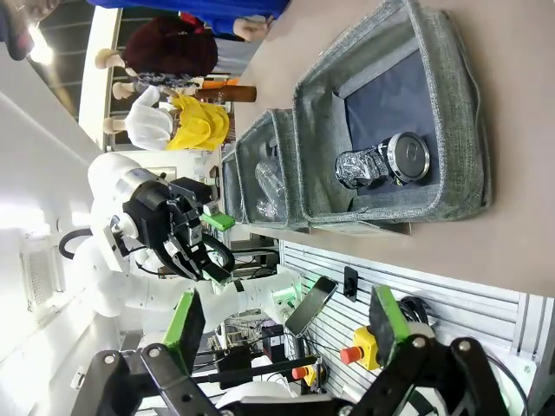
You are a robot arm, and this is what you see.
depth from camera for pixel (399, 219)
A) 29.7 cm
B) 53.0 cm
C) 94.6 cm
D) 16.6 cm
A
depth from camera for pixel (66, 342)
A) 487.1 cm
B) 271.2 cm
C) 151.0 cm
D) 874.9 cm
B
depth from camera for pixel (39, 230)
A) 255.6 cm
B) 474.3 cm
A
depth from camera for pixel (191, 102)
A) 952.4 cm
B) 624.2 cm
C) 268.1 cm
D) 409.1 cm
C
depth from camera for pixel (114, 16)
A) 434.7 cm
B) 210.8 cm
A
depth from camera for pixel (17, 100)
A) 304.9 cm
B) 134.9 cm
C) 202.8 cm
C
